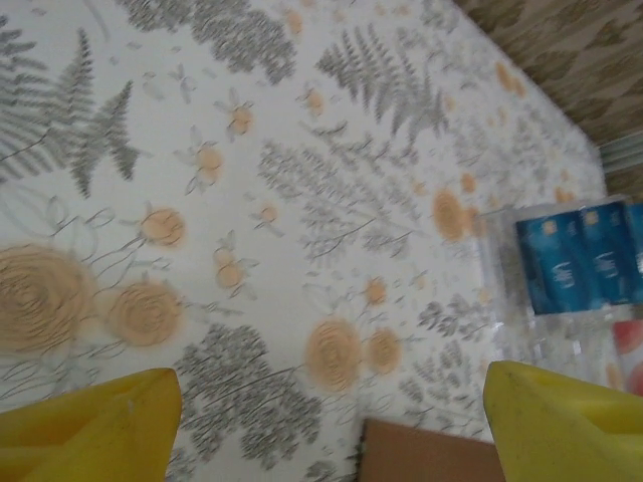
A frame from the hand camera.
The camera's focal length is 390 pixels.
[request] need distance point [472, 50] to point [420, 451]
(in cm)
[reply] 42.7
[request] need distance point [227, 325] to point [461, 286]
(in cm)
[reply] 21.0
[request] need distance point [626, 98] to point [300, 118]
(in cm)
[reply] 61.1
[request] Check: point [626, 98] nearer than 80 centimeters to camera? Return a boolean.
[reply] true
